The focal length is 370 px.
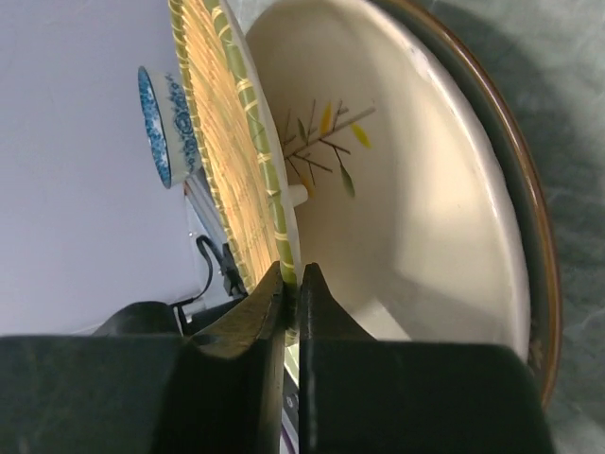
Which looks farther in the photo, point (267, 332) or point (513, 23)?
point (513, 23)

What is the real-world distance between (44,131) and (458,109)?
0.505 metres

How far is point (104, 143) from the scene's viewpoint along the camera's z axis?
0.481 meters

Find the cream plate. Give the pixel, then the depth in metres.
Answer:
(397, 189), 0.122 metres

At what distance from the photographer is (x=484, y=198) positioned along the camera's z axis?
9.0 cm

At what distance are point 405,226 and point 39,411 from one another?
10.9 centimetres

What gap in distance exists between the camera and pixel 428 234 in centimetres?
11.5

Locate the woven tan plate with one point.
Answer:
[232,142]

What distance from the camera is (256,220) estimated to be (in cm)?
20.5

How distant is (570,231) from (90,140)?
0.521 metres

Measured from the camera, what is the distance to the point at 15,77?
1.307 ft

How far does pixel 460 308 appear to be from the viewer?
110 millimetres

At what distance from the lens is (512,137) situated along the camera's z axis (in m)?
0.086

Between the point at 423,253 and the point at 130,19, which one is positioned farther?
the point at 130,19

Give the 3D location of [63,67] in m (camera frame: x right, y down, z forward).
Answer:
(-0.277, -0.177, 0.413)

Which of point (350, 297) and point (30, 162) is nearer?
point (350, 297)

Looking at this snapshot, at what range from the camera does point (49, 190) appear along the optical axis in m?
0.479

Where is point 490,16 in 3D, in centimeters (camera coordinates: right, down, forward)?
(5.3, -6.2, 10.9)

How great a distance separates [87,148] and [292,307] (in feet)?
1.548
